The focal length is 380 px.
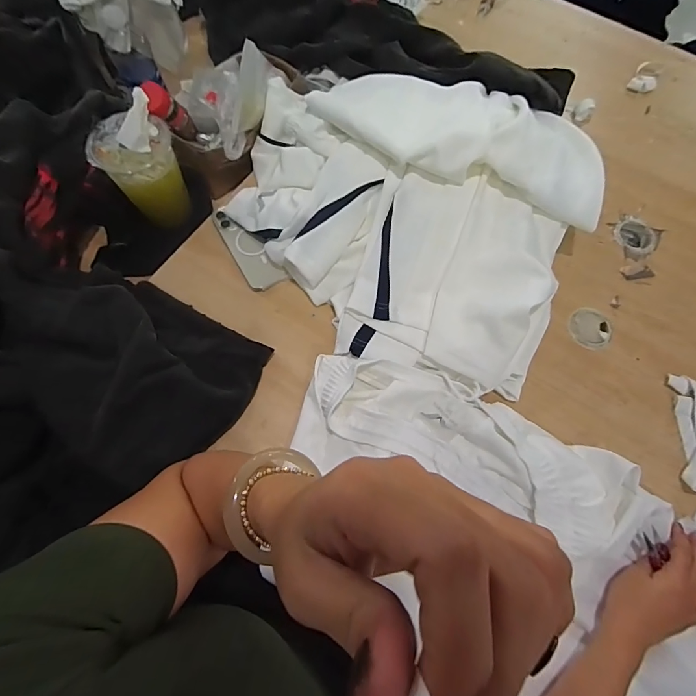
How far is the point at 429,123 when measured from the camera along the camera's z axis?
1.734 ft

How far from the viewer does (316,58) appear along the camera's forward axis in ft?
2.30

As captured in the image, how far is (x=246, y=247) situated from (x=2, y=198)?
0.32m

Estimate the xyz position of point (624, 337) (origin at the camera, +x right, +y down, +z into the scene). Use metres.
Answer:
(0.412, -0.016, 0.574)

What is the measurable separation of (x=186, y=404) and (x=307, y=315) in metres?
0.21

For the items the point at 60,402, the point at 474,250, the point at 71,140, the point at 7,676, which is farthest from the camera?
the point at 71,140

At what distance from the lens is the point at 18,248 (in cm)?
50.6

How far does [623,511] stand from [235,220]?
0.66 meters

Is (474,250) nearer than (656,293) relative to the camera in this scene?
Yes

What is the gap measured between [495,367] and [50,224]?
667 millimetres

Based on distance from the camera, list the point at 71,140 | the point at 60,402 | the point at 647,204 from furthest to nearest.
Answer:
the point at 647,204 → the point at 71,140 → the point at 60,402

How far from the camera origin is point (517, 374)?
528 millimetres

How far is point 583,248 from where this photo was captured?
630 mm

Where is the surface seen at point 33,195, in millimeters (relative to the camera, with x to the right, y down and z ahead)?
(-447, -217, 546)

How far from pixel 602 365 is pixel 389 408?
0.32m

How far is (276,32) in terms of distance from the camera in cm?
69.1

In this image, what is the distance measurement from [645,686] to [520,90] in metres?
0.76

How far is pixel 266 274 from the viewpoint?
59.5cm

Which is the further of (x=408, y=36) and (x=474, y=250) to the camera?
(x=408, y=36)

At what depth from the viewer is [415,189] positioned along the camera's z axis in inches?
20.79

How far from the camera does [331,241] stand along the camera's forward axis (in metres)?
0.56

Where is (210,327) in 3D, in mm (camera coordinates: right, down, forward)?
(-196, -29, 545)

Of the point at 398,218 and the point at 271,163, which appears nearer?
the point at 398,218
